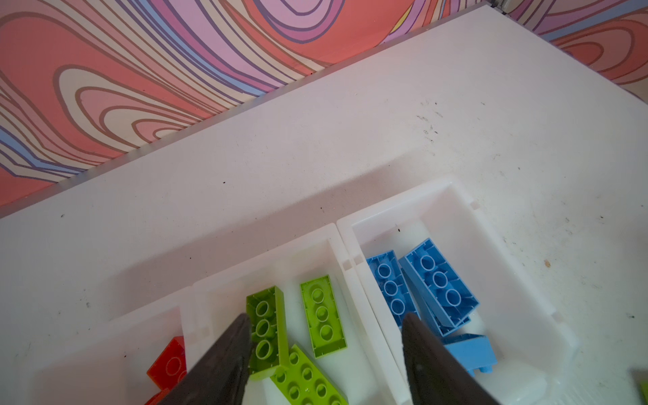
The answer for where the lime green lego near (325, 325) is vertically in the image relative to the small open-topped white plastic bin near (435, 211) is down.
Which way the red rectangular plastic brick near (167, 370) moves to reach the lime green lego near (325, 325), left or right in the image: right.
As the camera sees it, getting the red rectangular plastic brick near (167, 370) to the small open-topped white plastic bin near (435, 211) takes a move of 25.4 centimeters to the right, 12.7 centimeters up and 4.2 centimeters forward.
